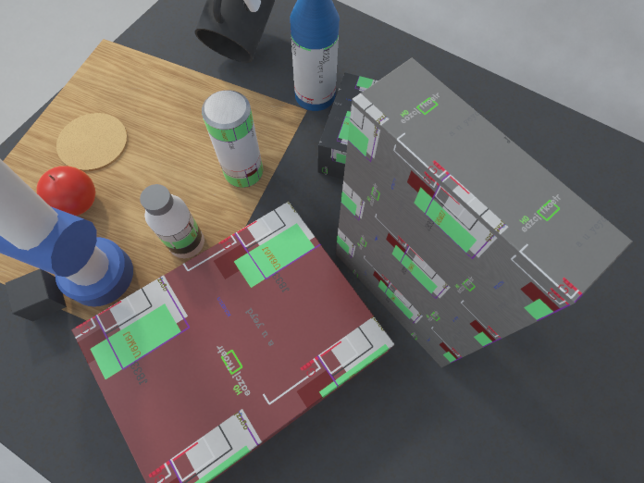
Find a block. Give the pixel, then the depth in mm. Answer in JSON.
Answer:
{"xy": [34, 295], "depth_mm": 501}

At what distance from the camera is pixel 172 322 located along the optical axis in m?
0.476

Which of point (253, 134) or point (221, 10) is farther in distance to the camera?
point (221, 10)

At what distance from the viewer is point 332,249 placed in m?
0.569

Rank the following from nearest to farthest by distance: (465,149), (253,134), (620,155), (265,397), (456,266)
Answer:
(465,149) → (456,266) → (265,397) → (253,134) → (620,155)

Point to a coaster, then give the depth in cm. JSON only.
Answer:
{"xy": [92, 142], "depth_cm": 62.2}

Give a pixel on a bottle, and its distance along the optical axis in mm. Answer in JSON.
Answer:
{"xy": [171, 221], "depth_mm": 480}

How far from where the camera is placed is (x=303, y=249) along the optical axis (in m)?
0.510

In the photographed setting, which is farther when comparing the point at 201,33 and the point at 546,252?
the point at 201,33

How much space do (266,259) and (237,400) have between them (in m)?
0.151

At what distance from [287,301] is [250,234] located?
9.1 cm

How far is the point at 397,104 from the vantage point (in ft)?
0.973

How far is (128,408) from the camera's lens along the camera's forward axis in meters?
0.443

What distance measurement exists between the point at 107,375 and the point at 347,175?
0.314 meters

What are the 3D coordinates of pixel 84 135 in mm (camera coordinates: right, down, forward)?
(-329, -147, 626)

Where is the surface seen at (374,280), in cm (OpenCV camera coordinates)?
(6.0, 4.5, 50.8)

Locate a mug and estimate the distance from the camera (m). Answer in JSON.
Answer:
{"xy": [233, 20], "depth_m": 0.598}

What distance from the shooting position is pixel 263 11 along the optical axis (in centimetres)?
62.2

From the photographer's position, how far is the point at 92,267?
488 mm

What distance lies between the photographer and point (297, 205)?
59.2 centimetres

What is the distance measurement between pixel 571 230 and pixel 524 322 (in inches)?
2.94
